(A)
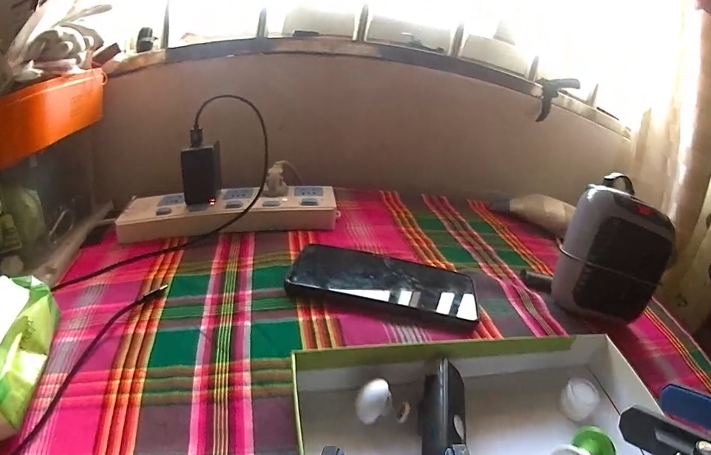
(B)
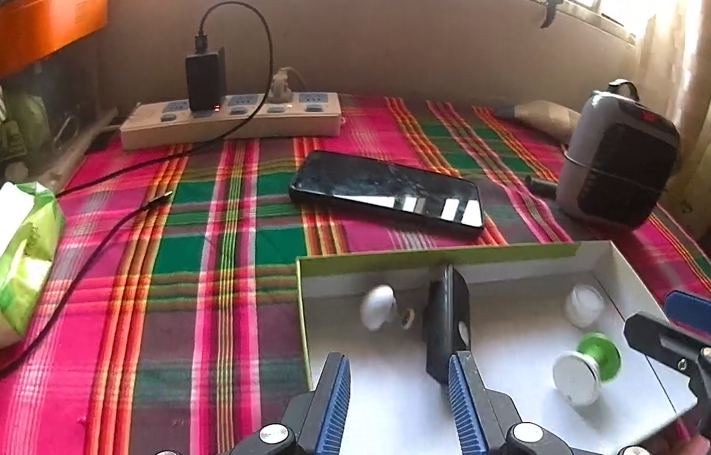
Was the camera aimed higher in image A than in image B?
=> yes
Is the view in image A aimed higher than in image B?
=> yes
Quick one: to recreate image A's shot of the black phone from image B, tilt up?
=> yes
